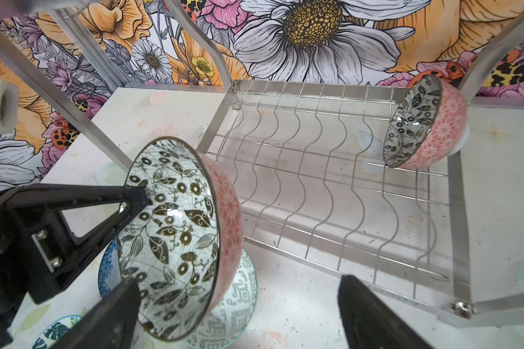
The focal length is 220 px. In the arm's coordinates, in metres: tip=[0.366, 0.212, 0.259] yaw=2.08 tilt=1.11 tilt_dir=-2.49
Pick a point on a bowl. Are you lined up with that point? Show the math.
Bowl: pixel (424, 138)
Where the gripper would land if it went straight down: (290, 317)
Gap right in the image ~ 0.176 m
Gap up in the image ~ 0.148 m
Image right, in the arm's axes = (cos(yaw), sin(yaw)) = (cos(2.08), sin(2.08)) = (-0.487, 0.873)
Image up, in the arm's axes = (-sin(yaw), cos(yaw)) = (-0.873, -0.487)
Move = gap right * image right + gap up * image up = 0.176 * (-0.487, 0.873) + 0.148 * (-0.873, -0.487) = (-0.215, 0.082) m
Target = tip + move = (0.366, 0.212) + (-0.215, 0.082) = (0.151, 0.294) m
Distance to move = sqrt((-0.215)**2 + 0.082**2) = 0.230 m
Lined up (within 0.02 m)? 0.230 >= 0.02, so no
